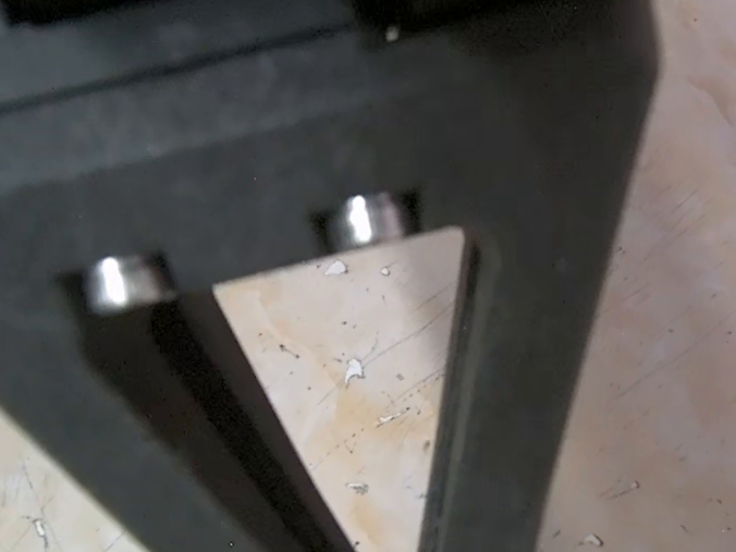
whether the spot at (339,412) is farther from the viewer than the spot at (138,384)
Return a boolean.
True
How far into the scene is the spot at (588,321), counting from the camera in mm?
Roughly 62 mm
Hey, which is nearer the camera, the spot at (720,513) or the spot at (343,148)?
The spot at (343,148)
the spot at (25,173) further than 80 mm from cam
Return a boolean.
False
